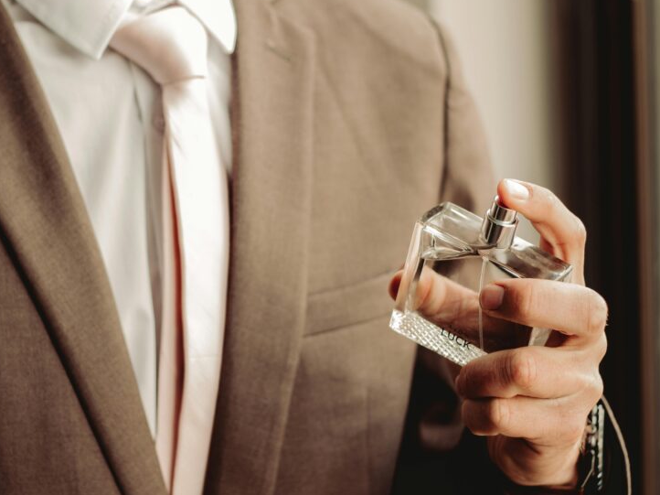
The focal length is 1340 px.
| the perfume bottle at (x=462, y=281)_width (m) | 0.083 |
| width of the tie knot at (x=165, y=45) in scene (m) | 0.045 |
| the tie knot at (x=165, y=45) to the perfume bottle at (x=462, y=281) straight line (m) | 0.224 |
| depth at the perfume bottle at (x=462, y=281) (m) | 0.695 |
